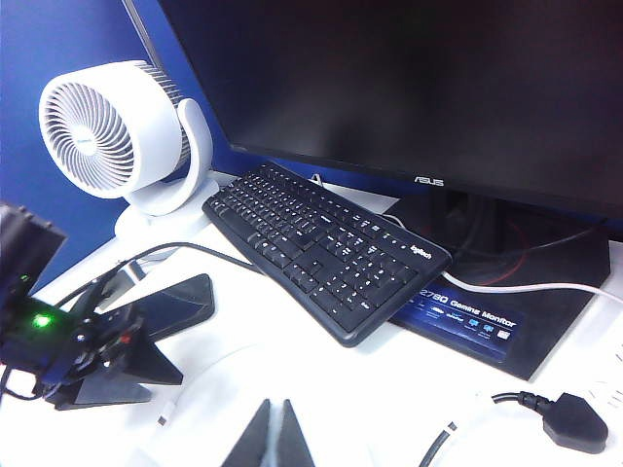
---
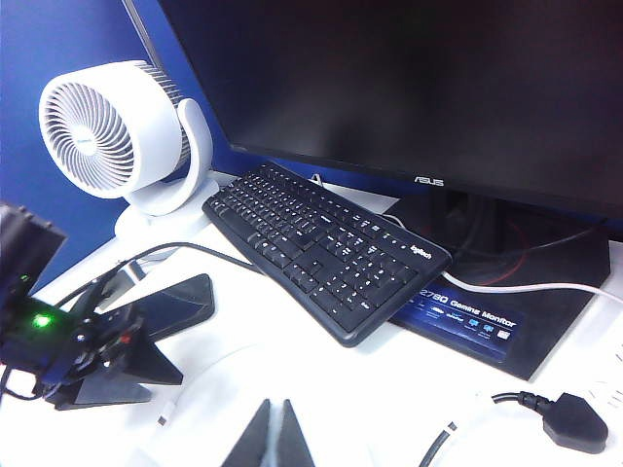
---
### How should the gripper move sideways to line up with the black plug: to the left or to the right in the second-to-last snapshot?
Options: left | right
right

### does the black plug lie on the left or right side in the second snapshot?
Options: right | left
right

